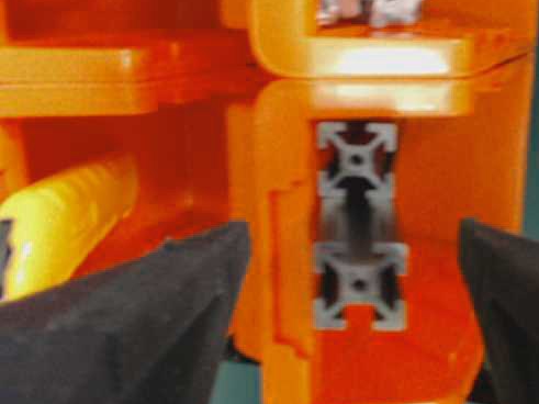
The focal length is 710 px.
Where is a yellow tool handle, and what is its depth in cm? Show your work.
Position in the image: (60, 216)
Edges: (46, 178), (81, 264)
Size in pixels = sqrt((81 - 46)**2 + (264 - 178)**2) = 93 px
Actual size ~ 3.1 cm
Distance from the camera = focal length * actual size / size in pixels = 710 * 3.1 / 93 = 23.7 cm
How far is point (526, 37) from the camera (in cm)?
30.6
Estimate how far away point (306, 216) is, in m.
0.192
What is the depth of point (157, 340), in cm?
9.8
